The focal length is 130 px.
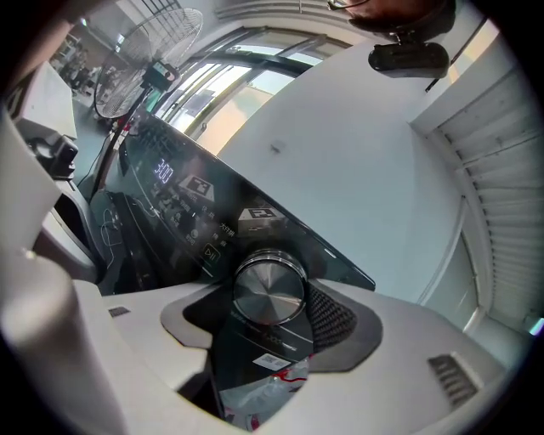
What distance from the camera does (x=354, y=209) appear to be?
2.712 ft

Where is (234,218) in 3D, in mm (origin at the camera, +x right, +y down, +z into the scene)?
(-35, 2, 113)

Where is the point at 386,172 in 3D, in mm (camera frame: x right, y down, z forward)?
(890, -347, 790)

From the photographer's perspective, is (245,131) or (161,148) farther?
(245,131)

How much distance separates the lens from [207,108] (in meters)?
1.374

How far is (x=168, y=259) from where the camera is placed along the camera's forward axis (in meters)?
0.113

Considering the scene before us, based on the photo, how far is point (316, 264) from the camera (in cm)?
10.8

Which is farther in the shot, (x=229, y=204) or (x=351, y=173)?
(x=351, y=173)

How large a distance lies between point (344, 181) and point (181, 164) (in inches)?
38.02

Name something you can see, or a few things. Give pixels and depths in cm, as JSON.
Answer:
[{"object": "round silver dial", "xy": [269, 289], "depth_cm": 8.9}]

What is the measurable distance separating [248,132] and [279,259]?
1.131 meters

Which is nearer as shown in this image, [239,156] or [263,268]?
[263,268]

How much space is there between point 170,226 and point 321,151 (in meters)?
1.010

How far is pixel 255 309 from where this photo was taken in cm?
8.9

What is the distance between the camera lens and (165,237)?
0.114m

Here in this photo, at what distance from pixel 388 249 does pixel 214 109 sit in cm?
247.6

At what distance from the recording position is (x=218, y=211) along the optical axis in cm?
11.3

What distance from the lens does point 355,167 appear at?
826mm
